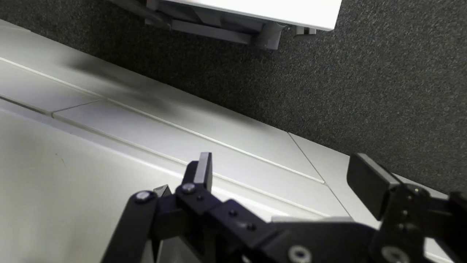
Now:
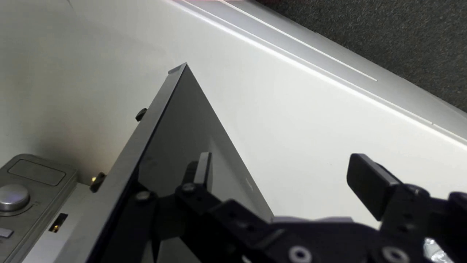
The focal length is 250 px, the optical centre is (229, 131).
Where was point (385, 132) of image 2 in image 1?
hidden
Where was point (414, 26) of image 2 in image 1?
[377, 121]
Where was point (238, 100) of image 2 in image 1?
hidden
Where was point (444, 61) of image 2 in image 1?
[414, 148]
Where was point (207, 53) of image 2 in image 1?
[155, 187]
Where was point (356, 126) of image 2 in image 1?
hidden
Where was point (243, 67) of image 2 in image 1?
hidden
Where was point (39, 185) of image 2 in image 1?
out of view
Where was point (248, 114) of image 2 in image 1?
hidden
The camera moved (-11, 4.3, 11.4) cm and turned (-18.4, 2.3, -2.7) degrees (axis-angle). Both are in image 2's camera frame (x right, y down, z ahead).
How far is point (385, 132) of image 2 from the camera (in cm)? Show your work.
Match in image 1: hidden, so can't triangulate
Depth: about 34.4 cm
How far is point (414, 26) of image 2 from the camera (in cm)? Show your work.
Match in image 1: (377, 121)
Lens distortion: small
Without the rotation = (377, 121) rotated by (18.4, -2.3, 2.7) degrees = (375, 45)
Disparity in x = 375 - 414 = -39 px
Pixels from centre = 375 - 229 = 146 px
Depth = (focal length * move right - pixels from centre * move ahead) / disparity = (250 * (-11) - 146 * 11.4) / (-39) = (-2750 - 1664.4) / (-39) = -4414.4 / (-39) = 113.2 cm
